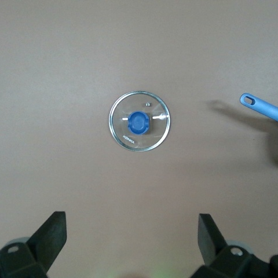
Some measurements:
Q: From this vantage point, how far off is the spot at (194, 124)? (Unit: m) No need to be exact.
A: 0.64
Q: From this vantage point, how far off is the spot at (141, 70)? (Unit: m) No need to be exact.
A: 0.63
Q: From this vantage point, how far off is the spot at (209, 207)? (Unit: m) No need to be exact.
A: 0.66
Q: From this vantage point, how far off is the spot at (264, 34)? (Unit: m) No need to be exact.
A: 0.59
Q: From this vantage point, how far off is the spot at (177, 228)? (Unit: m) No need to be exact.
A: 0.68
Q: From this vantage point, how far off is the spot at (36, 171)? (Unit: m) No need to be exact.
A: 0.68
